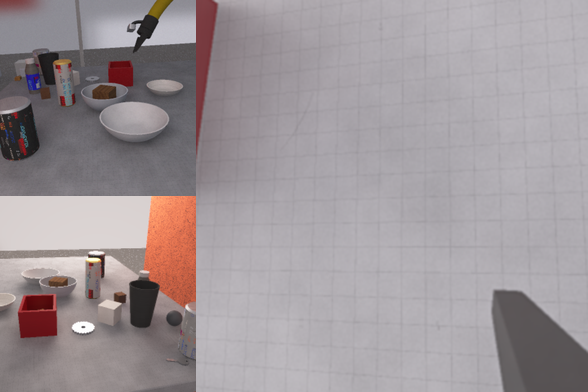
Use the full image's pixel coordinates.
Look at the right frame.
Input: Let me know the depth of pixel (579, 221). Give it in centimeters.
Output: 15.1 centimeters from the camera.
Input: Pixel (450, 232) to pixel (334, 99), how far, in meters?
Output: Looks like 0.072 meters.
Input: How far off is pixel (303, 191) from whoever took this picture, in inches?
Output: Estimated at 7.4 inches.
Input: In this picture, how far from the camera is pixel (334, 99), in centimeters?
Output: 18.7 centimeters from the camera.
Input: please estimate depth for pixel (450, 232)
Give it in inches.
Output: Looks like 6.5 inches.
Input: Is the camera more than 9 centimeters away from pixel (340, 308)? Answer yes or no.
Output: Yes
